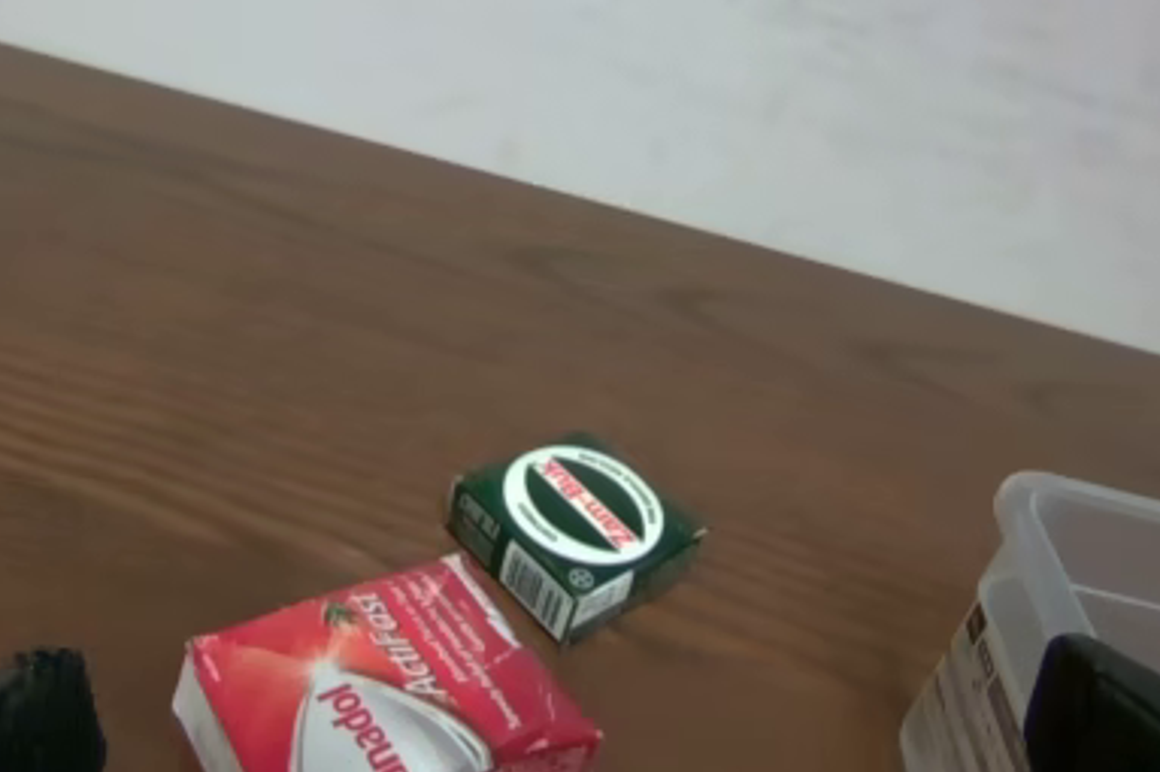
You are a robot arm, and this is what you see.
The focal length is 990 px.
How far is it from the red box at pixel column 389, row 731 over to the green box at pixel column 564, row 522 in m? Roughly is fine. 0.11 m
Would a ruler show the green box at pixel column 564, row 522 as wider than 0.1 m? no
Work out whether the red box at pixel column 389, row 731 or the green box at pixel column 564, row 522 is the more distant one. the green box
